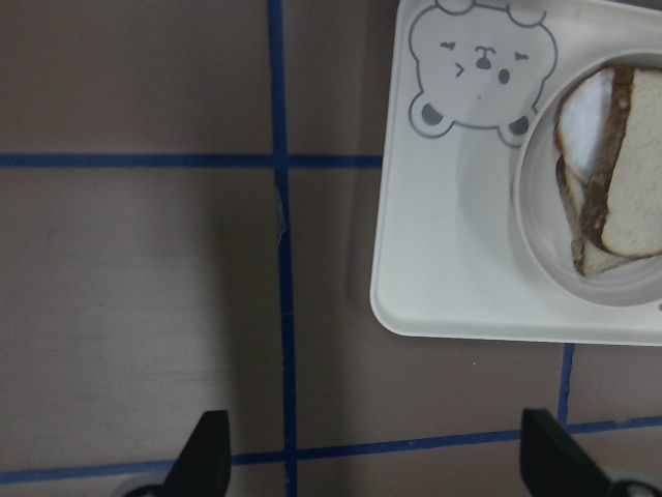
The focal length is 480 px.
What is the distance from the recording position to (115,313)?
1.150 feet

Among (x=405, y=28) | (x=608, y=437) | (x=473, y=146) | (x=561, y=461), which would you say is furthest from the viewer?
(x=608, y=437)

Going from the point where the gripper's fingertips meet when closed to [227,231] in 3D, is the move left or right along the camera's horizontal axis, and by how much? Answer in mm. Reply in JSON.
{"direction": "left", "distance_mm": 91}

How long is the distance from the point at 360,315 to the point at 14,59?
0.972 ft

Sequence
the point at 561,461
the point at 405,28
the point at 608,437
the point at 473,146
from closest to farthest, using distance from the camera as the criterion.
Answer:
1. the point at 561,461
2. the point at 405,28
3. the point at 473,146
4. the point at 608,437

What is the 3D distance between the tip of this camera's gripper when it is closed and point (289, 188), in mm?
223

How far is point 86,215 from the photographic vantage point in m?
0.335

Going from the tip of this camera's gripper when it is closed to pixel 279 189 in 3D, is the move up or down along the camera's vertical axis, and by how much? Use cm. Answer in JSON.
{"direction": "up", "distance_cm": 10.2}

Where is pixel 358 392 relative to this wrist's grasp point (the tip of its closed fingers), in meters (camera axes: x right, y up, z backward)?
(0.008, -0.059, -0.233)

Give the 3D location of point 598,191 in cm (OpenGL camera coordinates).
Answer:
(19.3, 4.3, -35.0)

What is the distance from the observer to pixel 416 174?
14.35 inches

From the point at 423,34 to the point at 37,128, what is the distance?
274 mm

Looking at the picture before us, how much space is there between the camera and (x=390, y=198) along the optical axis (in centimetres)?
36.5

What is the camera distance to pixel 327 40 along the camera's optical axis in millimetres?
337

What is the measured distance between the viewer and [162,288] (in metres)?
0.352

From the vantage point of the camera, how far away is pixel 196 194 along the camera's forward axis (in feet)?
1.126

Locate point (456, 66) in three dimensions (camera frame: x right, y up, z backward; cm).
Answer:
(9.1, 13.5, -35.4)

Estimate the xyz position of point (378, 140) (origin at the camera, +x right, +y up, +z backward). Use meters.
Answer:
(0.033, 0.082, -0.356)

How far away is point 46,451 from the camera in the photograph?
1.188ft

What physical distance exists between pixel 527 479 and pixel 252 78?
0.958ft

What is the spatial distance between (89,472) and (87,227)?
7.57 inches

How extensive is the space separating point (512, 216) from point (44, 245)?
1.144ft

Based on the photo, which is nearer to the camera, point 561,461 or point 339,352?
point 561,461

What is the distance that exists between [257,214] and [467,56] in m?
0.194

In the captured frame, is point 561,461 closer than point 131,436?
Yes

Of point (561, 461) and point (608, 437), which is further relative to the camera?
point (608, 437)

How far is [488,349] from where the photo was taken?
40.4 centimetres
